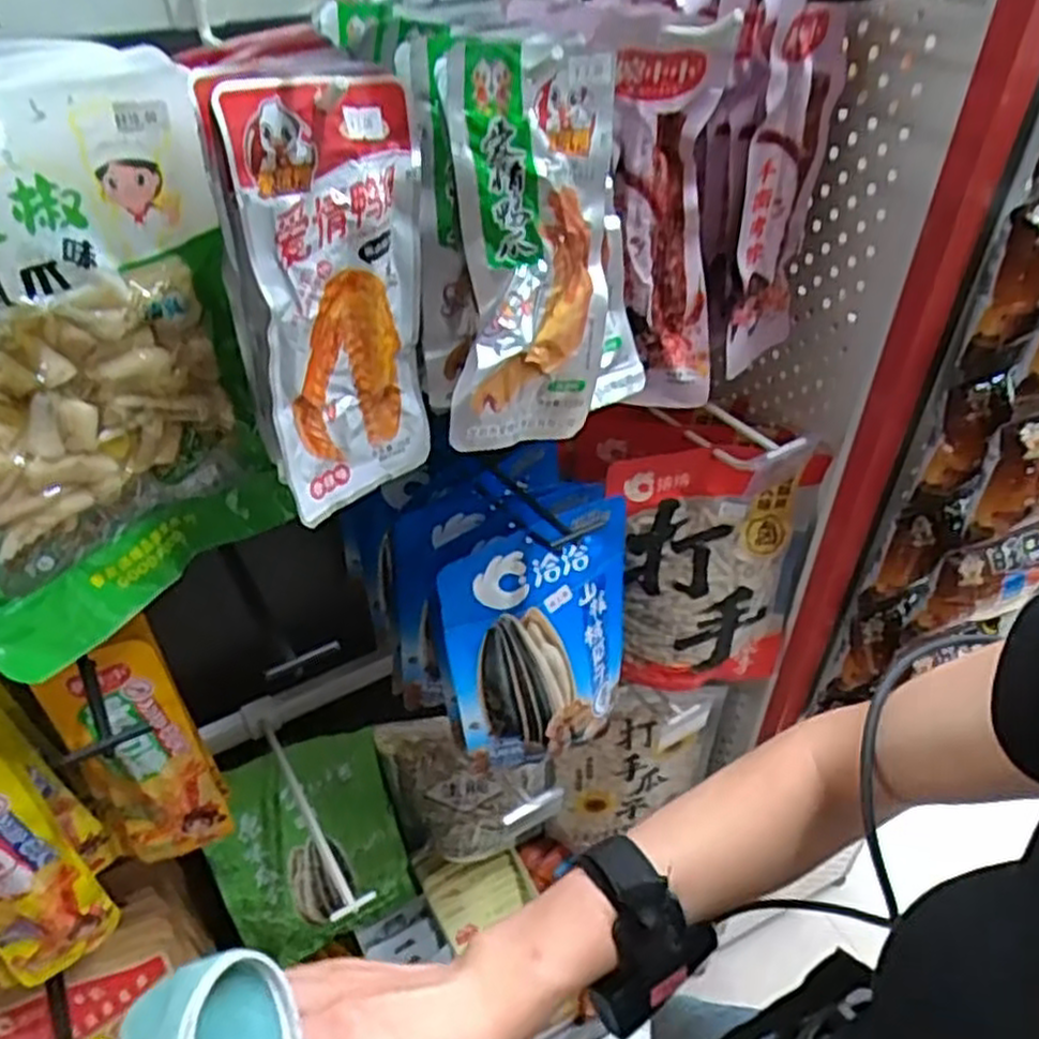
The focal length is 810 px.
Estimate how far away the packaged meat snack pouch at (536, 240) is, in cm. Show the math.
Opposite edges: (518, 31), (518, 444)
Actual size ~ 20.3 cm
Apparent size = 444 - 31 = 413 px
Depth = focal length * actual size / apparent size = 810 * 20.3 / 413 = 39.8 cm
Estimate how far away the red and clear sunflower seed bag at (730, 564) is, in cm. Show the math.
Opposite edges: (716, 446), (716, 682)
Actual size ~ 20.4 cm
Apparent size = 682 - 446 = 236 px
Depth = focal length * actual size / apparent size = 810 * 20.4 / 236 = 70.0 cm
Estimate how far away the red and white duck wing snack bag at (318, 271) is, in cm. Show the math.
Opposite edges: (270, 75), (315, 526)
Actual size ~ 21.2 cm
Apparent size = sqrt((315 - 270)**2 + (526 - 75)**2) = 453 px
Depth = focal length * actual size / apparent size = 810 * 21.2 / 453 = 37.9 cm
